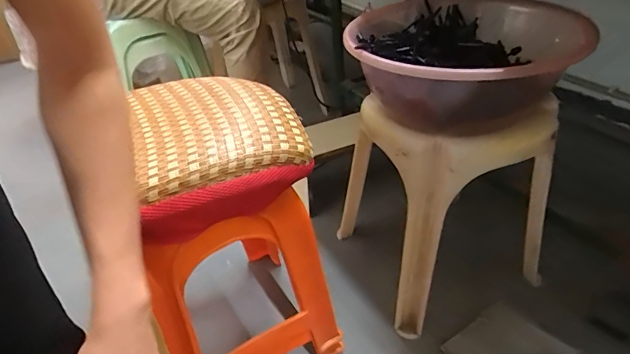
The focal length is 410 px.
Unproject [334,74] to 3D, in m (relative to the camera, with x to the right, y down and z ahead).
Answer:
(0.075, -0.403, 1.644)

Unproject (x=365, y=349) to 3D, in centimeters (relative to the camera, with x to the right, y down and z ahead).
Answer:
(10.4, 35.7, 82.7)

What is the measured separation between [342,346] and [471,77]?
1.896 ft

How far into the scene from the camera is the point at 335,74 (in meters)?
1.635

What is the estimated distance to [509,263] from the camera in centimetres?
93.6

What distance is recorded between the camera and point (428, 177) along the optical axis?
675 millimetres

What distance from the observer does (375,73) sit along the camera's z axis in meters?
0.619

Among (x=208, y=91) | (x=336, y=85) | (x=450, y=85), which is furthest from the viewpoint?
(x=336, y=85)

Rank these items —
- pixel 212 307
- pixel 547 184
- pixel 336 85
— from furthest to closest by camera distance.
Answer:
pixel 336 85 > pixel 212 307 > pixel 547 184

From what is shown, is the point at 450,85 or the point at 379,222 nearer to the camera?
the point at 450,85

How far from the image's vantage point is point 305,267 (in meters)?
0.637

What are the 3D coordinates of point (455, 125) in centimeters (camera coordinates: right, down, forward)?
(20.4, -7.4, 60.9)

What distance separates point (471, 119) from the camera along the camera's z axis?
595 millimetres

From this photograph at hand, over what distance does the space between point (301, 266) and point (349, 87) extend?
995mm

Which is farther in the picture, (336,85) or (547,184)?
(336,85)

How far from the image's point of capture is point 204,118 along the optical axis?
21.72 inches

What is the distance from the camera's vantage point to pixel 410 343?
0.822 metres

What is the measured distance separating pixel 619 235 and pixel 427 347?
1.425 ft

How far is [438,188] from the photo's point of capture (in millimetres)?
679

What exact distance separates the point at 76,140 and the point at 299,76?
1.586 m

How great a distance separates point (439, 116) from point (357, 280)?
61.2 cm

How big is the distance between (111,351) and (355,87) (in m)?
1.257

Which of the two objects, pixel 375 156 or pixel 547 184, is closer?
pixel 547 184
